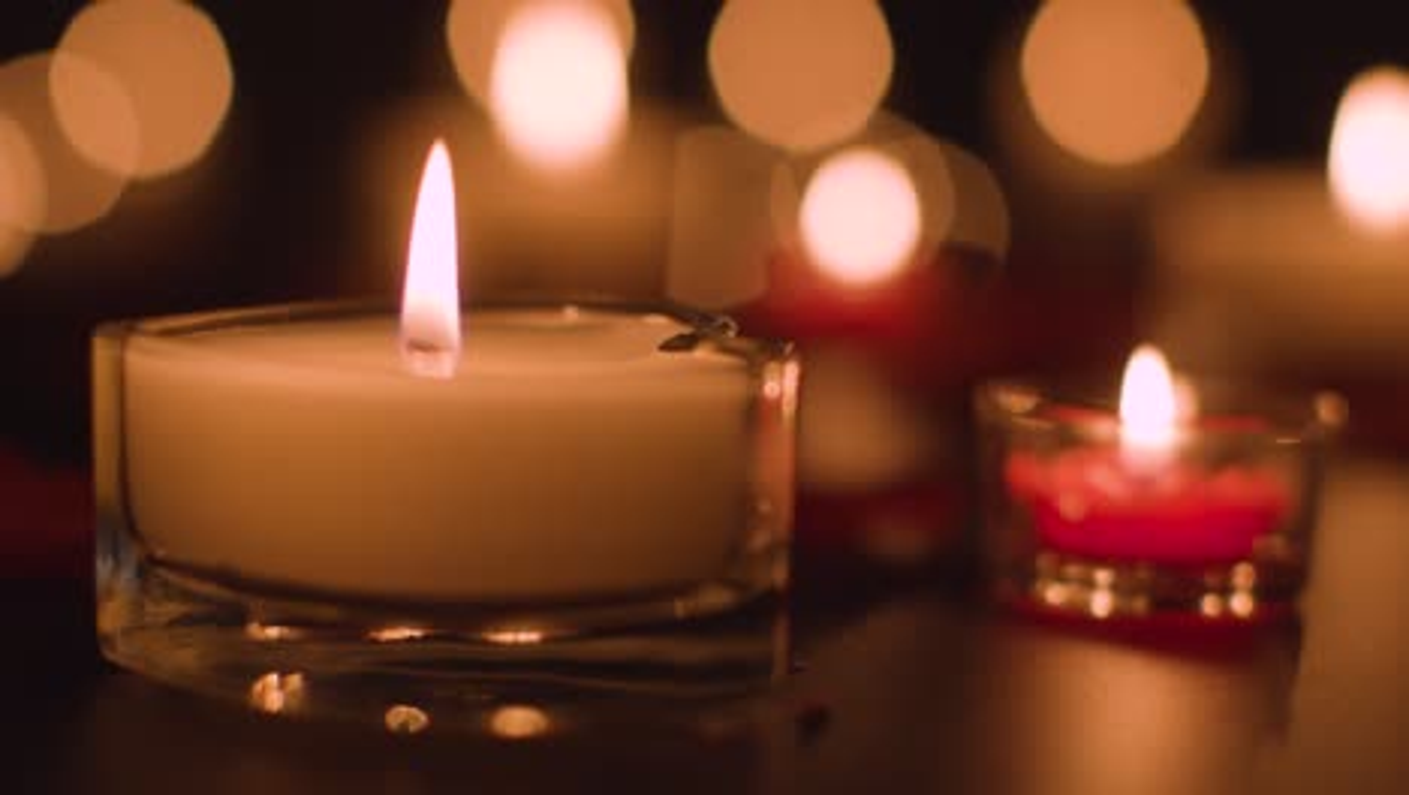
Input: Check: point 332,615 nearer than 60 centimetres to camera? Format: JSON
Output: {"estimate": true}
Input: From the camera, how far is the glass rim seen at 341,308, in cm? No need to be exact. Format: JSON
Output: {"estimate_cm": 32}
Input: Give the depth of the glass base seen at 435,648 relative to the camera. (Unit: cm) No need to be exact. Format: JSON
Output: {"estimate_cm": 28}
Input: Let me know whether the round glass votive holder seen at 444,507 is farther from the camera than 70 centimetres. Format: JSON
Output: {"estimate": false}
